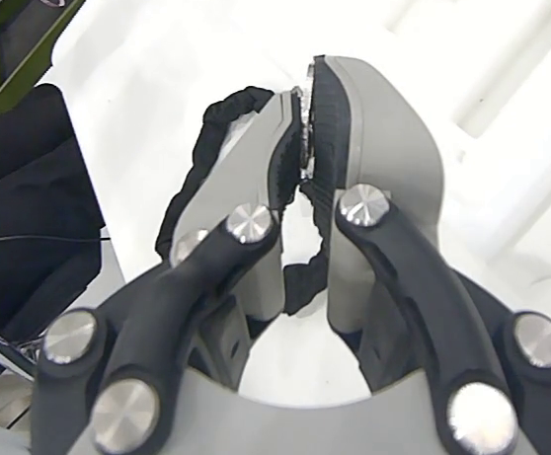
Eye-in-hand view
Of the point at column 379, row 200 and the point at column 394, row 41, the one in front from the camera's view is the point at column 379, row 200.
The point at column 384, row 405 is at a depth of 6.8 centimeters.
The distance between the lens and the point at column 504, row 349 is 7.6 centimeters.
